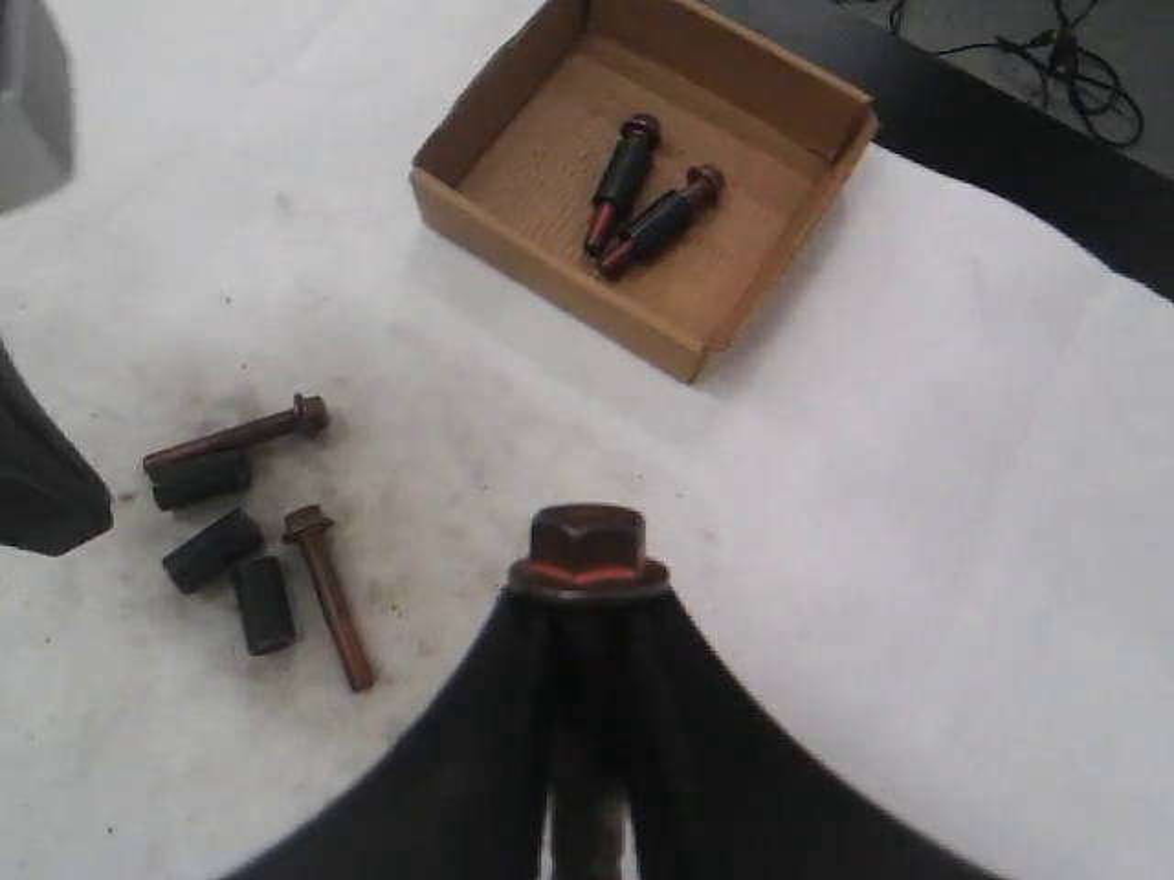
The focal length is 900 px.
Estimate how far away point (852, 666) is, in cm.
36.7
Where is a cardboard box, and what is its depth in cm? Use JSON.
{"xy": [507, 173], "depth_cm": 43.8}
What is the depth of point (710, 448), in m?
0.40
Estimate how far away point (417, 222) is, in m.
0.43
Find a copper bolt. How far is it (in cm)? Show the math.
Position in the image: (307, 523)
Edges: (301, 507), (349, 683)
Size in the image = √((349 − 301)² + (683 − 507)²) = 182 px
Actual size ≈ 7.1 cm
Distance from the camera = focal length × actual size ÷ size in the image = 900 × 7.1 ÷ 182 = 35.1 cm
